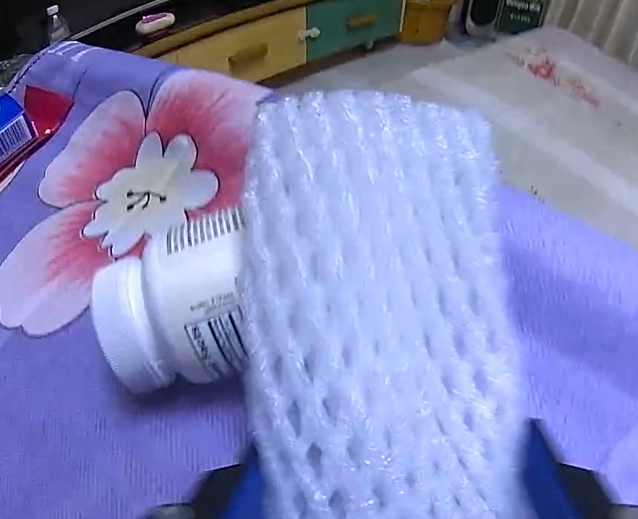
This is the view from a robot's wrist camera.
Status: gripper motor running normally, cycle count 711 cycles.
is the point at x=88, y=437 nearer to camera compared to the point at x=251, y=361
No.
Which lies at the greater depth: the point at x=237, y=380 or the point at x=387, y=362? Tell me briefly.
Looks like the point at x=237, y=380.
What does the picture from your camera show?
A piece of white foam netting covers much of the view in front of a white bottle lying on a purple cloth with a large pink and white flower, with yellow and green drawers in the background.
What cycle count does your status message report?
711 cycles
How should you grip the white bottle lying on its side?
Close your fingers gently around its body and hold it steady so it doesn't roll.
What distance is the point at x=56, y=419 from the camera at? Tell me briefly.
The camera is 0.135 metres from the point at x=56, y=419.
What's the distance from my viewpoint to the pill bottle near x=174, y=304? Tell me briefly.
Somewhere near 0.113 metres.
